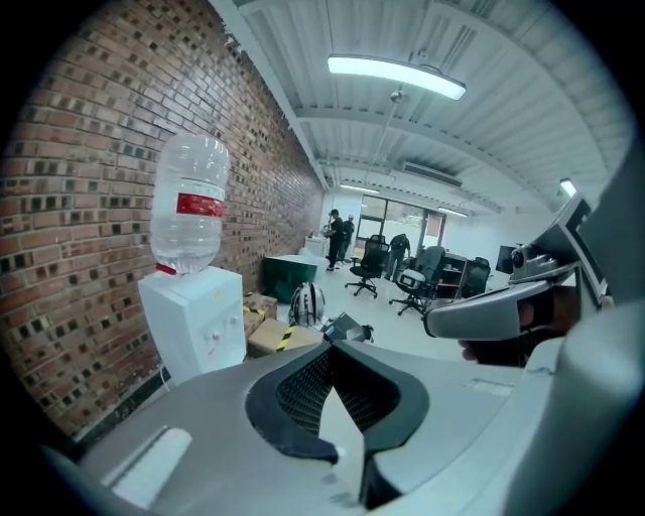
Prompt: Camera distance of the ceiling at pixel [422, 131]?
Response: 156.1 cm

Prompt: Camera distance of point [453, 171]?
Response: 245.1 cm

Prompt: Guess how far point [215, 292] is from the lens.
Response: 41.4 cm

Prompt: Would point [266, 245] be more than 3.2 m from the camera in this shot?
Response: nope

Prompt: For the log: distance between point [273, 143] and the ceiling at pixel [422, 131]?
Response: 204.3 cm

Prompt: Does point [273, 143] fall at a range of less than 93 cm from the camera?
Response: nope

